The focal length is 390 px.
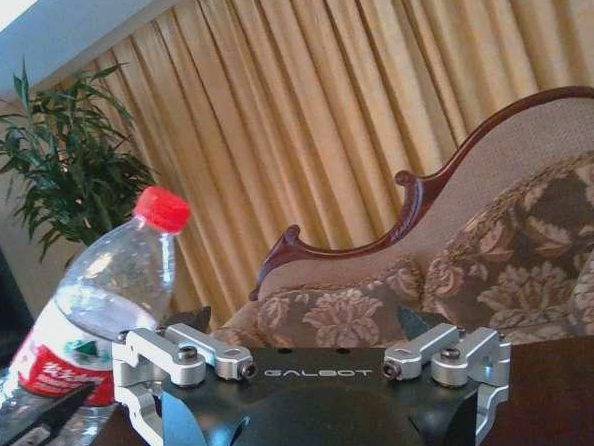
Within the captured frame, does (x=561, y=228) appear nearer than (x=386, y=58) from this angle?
Yes

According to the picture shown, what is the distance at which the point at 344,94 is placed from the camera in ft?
7.080

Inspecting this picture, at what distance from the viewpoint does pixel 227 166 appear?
8.239 ft

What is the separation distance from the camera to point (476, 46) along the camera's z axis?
1.954m

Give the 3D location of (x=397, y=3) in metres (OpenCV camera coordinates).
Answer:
(0.503, -1.102, 1.964)

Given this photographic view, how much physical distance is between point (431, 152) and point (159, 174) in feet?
5.802

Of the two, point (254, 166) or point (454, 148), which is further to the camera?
point (254, 166)

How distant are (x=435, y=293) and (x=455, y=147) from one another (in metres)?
0.966

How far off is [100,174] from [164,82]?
2.864 ft

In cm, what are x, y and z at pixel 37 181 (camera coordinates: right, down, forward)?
(-136.8, -21.9, 200.6)

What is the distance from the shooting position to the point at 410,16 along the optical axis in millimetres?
1975

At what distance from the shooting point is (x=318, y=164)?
7.586ft

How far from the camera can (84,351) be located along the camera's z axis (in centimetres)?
23.3

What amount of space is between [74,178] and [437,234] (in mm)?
1763

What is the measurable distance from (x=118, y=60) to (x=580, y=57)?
2.630m

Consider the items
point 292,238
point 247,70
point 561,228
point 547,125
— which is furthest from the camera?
point 247,70

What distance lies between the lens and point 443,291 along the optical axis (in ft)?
4.517

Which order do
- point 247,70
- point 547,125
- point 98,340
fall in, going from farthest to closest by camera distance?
point 247,70 → point 547,125 → point 98,340

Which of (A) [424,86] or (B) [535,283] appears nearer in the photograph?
(B) [535,283]

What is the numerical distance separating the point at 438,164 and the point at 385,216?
1.351 ft

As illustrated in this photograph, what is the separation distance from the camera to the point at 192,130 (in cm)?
253.1

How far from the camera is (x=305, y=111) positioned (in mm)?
2252

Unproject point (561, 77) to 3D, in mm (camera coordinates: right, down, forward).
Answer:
(1234, -680, 1848)
